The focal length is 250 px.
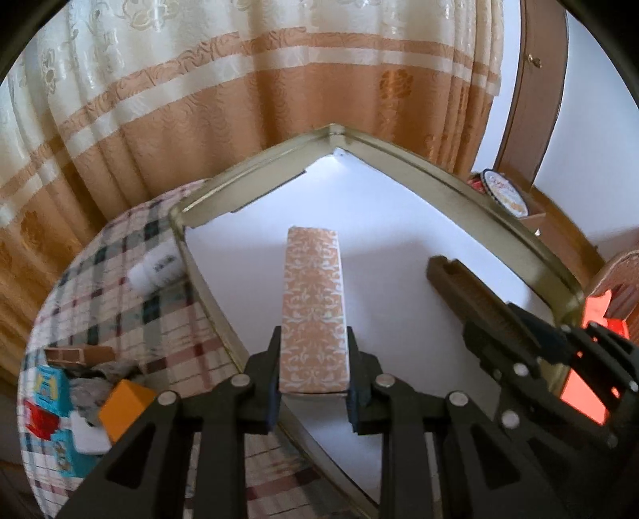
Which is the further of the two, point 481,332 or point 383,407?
point 481,332

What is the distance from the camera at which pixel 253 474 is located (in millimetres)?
107

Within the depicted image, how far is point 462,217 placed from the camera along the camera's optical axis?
0.574ft

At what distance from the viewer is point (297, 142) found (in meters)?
0.226

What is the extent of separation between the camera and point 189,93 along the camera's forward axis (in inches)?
8.75

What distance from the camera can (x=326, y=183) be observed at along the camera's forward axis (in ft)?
0.755

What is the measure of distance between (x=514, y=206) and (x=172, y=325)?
101.1 cm

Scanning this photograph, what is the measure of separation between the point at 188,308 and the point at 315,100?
409 mm

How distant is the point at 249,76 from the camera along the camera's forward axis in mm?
228

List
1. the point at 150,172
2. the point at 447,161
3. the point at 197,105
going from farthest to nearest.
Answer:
the point at 447,161
the point at 150,172
the point at 197,105

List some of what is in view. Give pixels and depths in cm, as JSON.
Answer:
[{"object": "orange block", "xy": [126, 407], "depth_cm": 9.6}, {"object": "gold-rimmed tray", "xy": [459, 192], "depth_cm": 16.6}, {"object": "white bottle", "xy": [158, 270], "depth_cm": 16.8}, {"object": "checked tablecloth", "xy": [120, 319], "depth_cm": 17.4}, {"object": "brown ribbed bar", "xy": [451, 280], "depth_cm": 13.7}]

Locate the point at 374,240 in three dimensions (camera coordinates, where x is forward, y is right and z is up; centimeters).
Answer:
(18.8, 4.9, 2.6)

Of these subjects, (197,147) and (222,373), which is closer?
(222,373)

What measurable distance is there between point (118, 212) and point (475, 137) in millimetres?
785

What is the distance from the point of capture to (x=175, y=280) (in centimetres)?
18.3

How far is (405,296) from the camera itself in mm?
157

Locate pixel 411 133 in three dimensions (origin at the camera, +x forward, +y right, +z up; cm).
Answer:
(46.6, 22.9, 32.3)

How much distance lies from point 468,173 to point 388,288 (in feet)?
2.069
